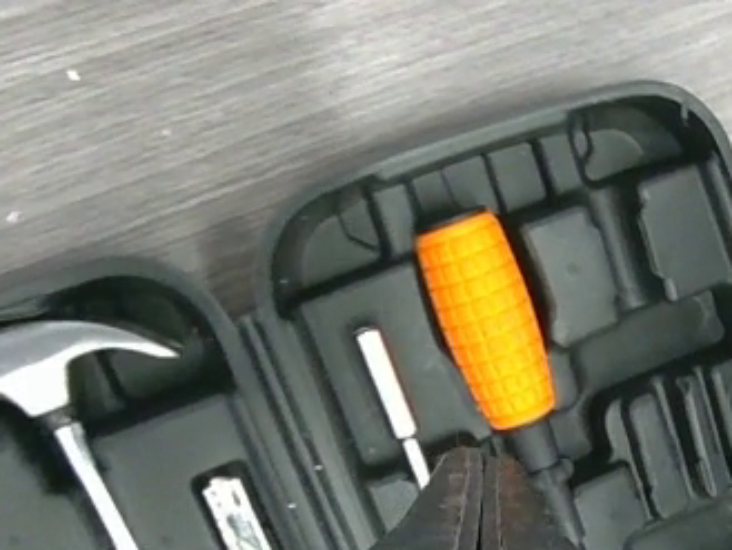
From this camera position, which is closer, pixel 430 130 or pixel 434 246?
pixel 434 246

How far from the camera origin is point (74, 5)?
25.9 centimetres

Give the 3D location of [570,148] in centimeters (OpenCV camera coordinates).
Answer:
(6.3, -3.9, 26.7)

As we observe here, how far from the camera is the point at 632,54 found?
27.5cm

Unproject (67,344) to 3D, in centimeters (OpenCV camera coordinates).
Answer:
(-7.7, 1.9, 24.2)

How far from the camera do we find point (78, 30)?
0.26m

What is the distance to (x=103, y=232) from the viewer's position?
0.870ft

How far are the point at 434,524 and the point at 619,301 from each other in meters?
0.18

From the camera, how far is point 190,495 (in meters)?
0.25

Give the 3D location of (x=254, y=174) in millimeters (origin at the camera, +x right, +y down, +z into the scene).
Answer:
(-31, -29, 268)

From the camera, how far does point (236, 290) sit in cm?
27.0

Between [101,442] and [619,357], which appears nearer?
[101,442]

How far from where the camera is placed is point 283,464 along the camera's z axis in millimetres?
244

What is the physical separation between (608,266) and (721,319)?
0.172 ft

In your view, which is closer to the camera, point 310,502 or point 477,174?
point 310,502

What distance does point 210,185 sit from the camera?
267mm

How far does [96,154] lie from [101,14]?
38 mm

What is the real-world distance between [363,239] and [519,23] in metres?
0.08

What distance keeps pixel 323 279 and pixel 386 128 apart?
0.05 metres

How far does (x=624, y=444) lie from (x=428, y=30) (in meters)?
0.14

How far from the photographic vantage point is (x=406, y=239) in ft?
0.86
